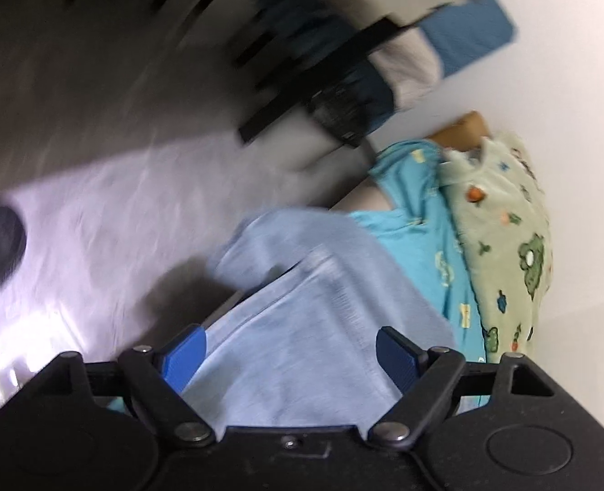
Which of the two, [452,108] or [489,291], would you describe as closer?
[489,291]

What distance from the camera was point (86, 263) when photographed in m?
0.517

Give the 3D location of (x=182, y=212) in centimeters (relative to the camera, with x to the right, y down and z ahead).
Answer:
(-25.9, -7.2, 70.6)

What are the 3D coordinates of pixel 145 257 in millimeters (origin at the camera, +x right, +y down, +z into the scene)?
(-304, 22, 609)

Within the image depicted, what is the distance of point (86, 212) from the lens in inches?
21.36

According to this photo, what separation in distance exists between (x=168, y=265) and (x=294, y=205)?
456mm

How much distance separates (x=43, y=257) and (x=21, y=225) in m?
0.070

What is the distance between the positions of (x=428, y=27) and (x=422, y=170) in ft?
2.082

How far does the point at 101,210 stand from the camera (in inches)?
22.31

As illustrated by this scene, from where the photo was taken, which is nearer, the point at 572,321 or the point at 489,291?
the point at 489,291

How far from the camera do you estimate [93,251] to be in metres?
0.533

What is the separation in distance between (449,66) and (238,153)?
82.8cm

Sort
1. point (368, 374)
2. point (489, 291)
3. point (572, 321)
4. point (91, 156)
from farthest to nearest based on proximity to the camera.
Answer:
1. point (572, 321)
2. point (489, 291)
3. point (91, 156)
4. point (368, 374)

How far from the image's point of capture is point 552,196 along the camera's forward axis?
1.102 m

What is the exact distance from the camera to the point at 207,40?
957mm

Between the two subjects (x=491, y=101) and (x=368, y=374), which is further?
(x=491, y=101)

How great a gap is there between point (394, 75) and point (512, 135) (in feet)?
1.849

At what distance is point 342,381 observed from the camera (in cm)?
28.2

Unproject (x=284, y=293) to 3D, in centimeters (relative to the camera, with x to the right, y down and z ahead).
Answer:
(-1.5, 4.2, 29.4)

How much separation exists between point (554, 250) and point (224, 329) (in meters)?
1.490

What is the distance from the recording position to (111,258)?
0.556 m

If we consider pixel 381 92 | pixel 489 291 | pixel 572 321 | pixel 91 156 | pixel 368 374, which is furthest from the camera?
pixel 572 321

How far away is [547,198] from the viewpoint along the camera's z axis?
3.666 feet
